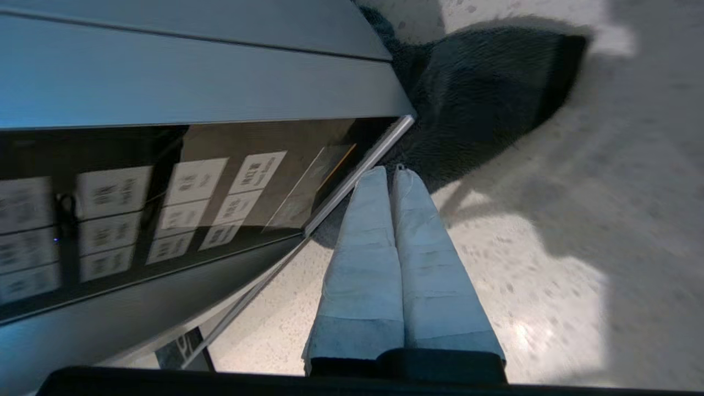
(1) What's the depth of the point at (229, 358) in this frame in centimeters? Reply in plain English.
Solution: Its depth is about 38.4 cm.
